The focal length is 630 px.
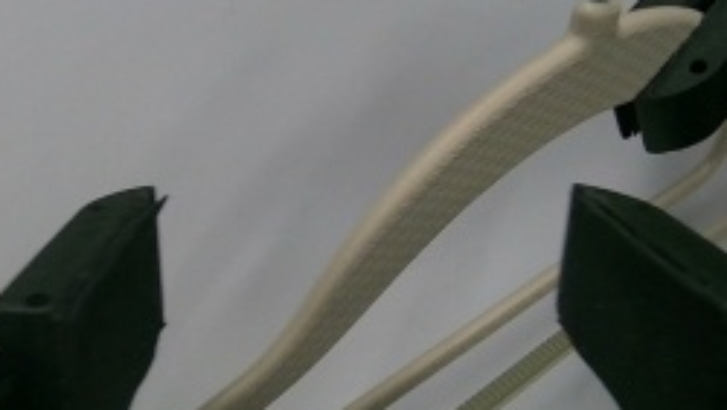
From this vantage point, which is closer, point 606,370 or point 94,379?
point 94,379

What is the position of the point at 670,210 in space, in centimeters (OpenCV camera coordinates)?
(12.5, 0.2, 27.4)

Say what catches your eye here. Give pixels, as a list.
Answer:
- hanger (437, 184)

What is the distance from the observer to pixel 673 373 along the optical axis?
80mm

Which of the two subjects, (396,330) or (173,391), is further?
(396,330)

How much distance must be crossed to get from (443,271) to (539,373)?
5.0cm

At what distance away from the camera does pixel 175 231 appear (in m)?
0.250

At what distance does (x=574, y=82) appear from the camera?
11.5cm

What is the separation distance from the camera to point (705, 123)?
0.132 metres

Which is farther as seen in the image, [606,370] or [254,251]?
[254,251]

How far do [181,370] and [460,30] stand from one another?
0.230 m

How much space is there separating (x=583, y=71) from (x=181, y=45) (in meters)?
0.257

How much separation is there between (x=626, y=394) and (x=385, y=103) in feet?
0.753

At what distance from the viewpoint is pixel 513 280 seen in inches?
9.68

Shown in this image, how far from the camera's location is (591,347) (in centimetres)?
9.7

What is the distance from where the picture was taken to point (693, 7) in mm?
137

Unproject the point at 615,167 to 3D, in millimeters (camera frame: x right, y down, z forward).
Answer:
(108, -17, 286)

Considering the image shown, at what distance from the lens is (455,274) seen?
246 mm
